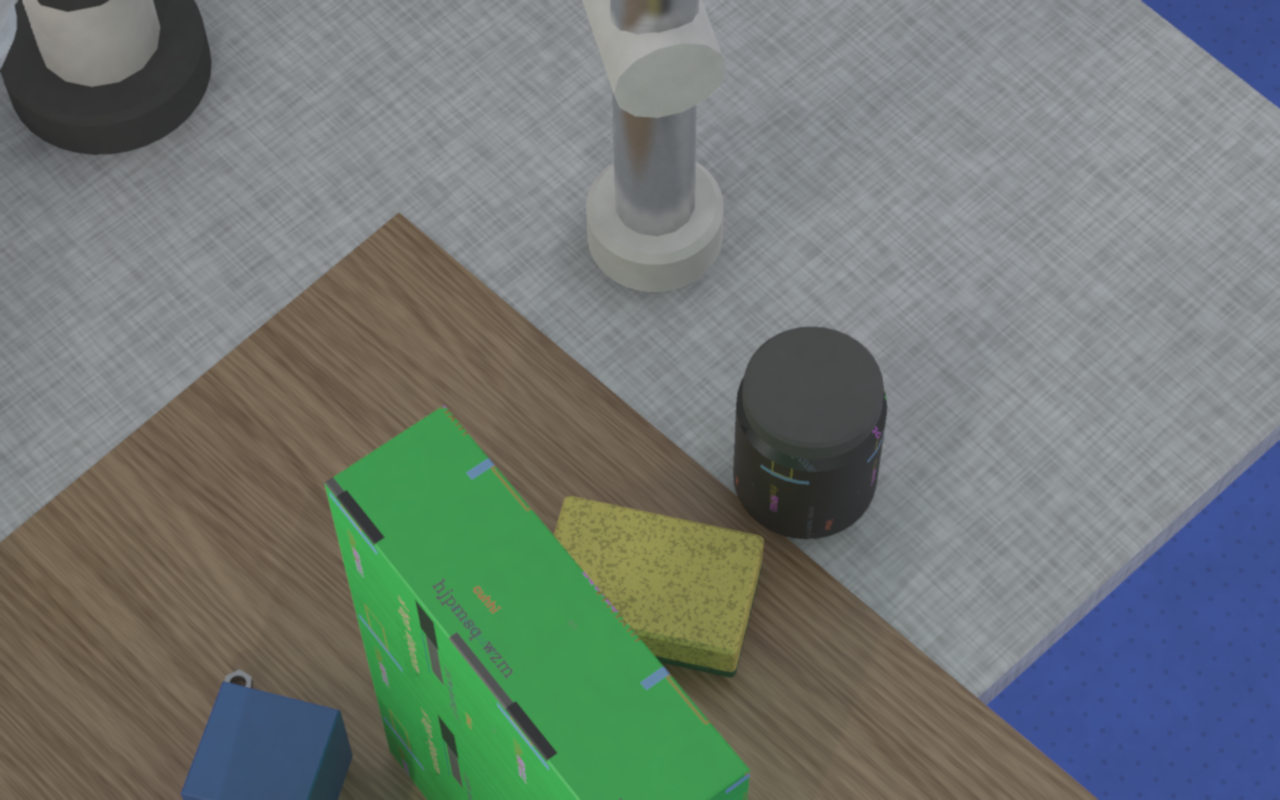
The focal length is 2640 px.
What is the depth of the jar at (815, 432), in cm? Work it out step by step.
True size: about 7.1 cm
Endpoints: (735, 428), (883, 437)
Size in the image = sqrt((883 - 735)^2 + (437 - 428)^2) = 148 px
Distance from the camera = focal length * true size / size in the image = 2640 * 7.1 / 148 = 126.6 cm
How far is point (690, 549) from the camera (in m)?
1.293
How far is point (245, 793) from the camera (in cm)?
120.3
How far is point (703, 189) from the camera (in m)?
1.394
